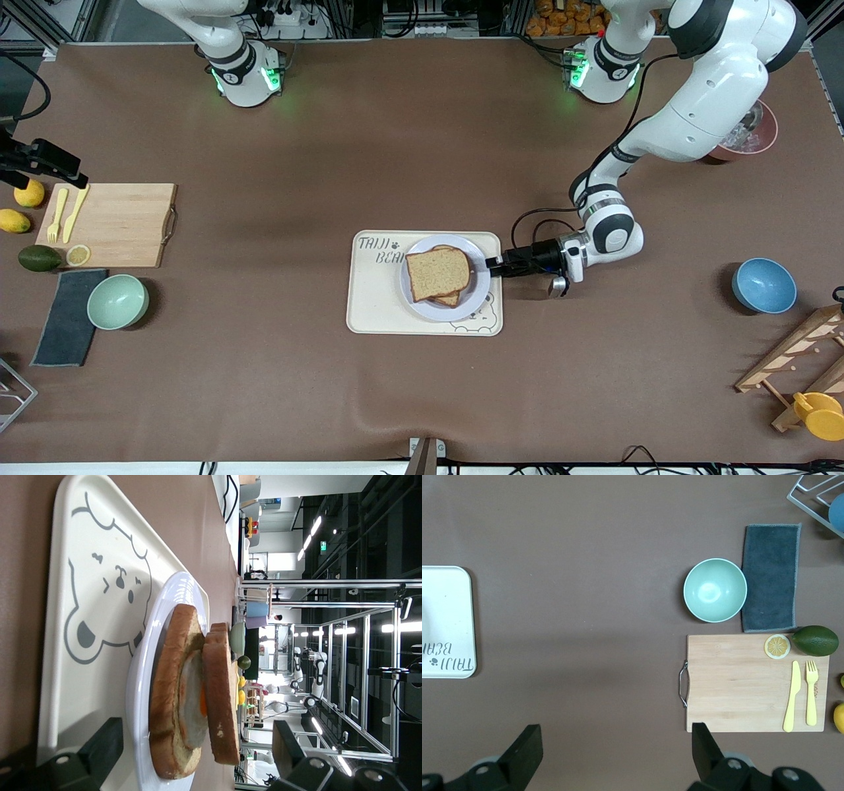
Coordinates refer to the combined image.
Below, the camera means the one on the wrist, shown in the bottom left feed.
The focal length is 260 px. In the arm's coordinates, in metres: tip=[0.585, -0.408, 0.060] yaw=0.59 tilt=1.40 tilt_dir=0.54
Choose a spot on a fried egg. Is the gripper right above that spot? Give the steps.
Fried egg: at (191, 702)
Where the gripper would land: (149, 729)
Error right in the image ≈ 0.044 m
Error up in the image ≈ 0.002 m
Image right, in the arm's axes = (cos(yaw), sin(yaw)) = (cos(0.59), sin(0.59)) = (0.831, 0.556)
Image up, in the arm's axes = (-sin(yaw), cos(yaw)) = (-0.556, 0.831)
Move = error right * image right + error up * image up = 0.044 * (0.831, 0.556) + 0.002 * (-0.556, 0.831) = (0.035, 0.026) m
Target = tip + move = (0.585, -0.408) + (0.035, 0.026) = (0.620, -0.382) m
Length of the move = sqrt(0.035^2 + 0.026^2) = 0.044 m
Lined up (within 0.02 m)? 0.044 >= 0.02, so no
